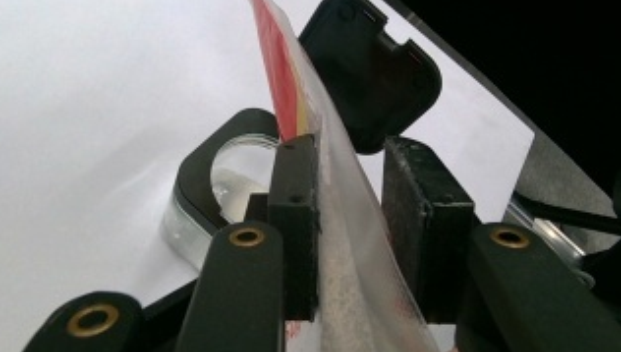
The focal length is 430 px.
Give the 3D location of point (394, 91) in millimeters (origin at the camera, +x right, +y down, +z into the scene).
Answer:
(41, -41, 208)

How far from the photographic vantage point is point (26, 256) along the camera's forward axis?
0.785ft

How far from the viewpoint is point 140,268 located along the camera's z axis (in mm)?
261

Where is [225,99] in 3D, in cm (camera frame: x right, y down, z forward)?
(-6.7, -6.0, 33.3)

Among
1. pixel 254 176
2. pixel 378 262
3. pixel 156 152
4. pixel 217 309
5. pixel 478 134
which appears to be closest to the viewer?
pixel 217 309

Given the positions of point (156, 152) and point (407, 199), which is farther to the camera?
point (156, 152)

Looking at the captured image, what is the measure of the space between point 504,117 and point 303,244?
44.1 cm

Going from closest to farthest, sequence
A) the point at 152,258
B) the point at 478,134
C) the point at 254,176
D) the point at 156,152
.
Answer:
the point at 152,258, the point at 156,152, the point at 254,176, the point at 478,134

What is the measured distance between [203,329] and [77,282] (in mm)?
228

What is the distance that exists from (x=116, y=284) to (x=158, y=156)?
0.289 ft

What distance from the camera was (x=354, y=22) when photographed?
0.200 metres

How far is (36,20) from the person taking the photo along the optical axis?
29.6 cm

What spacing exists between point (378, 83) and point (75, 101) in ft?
0.678

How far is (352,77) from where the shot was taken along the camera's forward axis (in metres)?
0.214

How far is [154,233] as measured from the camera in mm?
273

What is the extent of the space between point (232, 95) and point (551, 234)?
1348mm

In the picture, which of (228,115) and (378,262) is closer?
(378,262)

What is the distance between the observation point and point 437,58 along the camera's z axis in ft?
1.493

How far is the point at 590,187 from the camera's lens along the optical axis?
1.501m

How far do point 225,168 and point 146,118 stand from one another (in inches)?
2.56

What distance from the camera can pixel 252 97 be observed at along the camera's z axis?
13.51 inches

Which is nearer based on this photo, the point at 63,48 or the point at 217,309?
the point at 217,309

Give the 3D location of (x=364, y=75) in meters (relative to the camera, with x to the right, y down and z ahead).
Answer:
(0.027, -0.050, 0.211)
